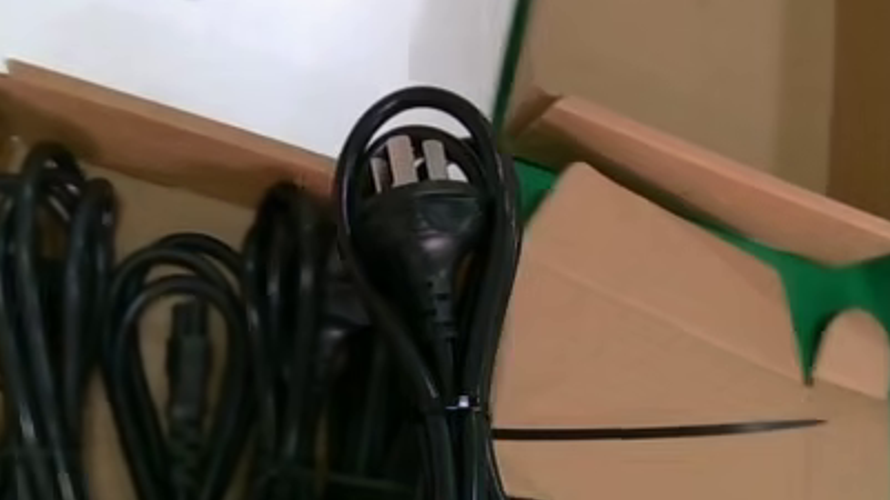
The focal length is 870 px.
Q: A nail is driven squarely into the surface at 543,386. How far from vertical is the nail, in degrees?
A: 17 deg
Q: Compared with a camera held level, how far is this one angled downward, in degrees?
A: 66 deg
